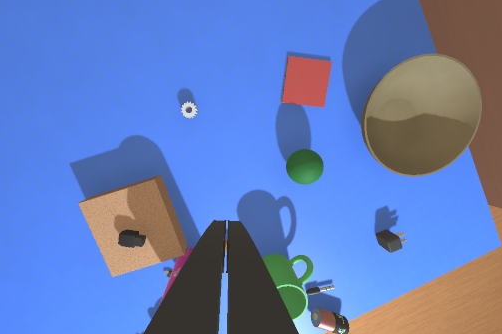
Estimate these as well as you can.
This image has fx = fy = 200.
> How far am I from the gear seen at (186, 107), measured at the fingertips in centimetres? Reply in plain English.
Right now, the gear seen at (186, 107) is 25.6 cm from the gripper tips.
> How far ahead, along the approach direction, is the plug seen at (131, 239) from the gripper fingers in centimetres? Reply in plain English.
Along where the gripper points, the separation between its tips and the plug seen at (131, 239) is 18.2 cm.
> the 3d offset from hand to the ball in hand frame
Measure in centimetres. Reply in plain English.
Using the gripper's own axes, the move from the fingertips to the ball is 11.3 cm to the right, 0.4 cm up and 18.9 cm forward.
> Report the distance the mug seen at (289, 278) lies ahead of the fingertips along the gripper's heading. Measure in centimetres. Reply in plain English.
Ignoring sideways offset, the mug seen at (289, 278) is ahead of the fingertips along the approach axis by 17.5 cm.
